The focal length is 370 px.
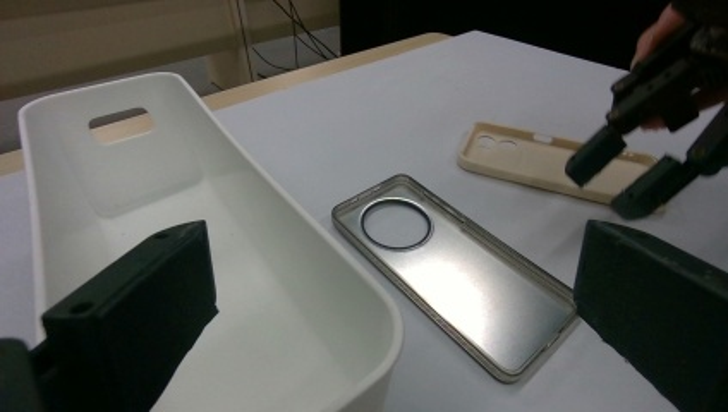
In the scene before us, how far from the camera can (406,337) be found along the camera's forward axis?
0.704 ft

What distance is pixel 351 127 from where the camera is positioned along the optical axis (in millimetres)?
405

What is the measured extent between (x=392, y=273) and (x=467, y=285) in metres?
0.050

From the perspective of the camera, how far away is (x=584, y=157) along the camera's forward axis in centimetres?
24.5

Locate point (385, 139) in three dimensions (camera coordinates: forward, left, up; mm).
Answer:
(384, -23, 68)

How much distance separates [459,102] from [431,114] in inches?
2.01

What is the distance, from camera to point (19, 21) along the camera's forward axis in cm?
119.6

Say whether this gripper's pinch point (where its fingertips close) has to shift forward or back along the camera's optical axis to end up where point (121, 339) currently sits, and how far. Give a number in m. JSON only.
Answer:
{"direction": "back", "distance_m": 0.054}

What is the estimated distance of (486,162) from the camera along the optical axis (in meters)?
0.352

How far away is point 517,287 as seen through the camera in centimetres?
24.2

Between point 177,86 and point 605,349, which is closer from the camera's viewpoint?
point 605,349

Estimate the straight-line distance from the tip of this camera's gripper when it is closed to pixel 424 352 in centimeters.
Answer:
12.2

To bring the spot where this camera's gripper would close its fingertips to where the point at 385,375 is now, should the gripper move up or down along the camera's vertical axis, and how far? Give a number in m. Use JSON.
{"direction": "down", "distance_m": 0.040}

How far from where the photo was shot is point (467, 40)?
2.079 feet

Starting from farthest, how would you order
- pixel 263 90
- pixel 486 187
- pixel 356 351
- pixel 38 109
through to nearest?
1. pixel 263 90
2. pixel 486 187
3. pixel 38 109
4. pixel 356 351

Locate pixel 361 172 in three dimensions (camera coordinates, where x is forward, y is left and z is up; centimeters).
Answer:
(33.9, 0.2, 3.1)

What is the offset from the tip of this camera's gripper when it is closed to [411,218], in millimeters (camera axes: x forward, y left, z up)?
(179, -28, -2)

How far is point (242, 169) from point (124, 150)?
0.466ft

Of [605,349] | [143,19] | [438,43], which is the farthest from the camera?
[143,19]

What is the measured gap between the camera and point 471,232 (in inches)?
11.05

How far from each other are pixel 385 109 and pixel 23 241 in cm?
35.3

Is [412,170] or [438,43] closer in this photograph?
[412,170]

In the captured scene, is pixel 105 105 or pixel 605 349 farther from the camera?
pixel 105 105

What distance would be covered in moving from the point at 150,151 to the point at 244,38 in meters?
1.552

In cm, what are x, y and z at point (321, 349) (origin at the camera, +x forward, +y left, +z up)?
(20.7, 2.3, -7.9)

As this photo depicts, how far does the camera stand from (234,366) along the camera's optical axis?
0.201m

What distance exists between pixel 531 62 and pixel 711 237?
365mm
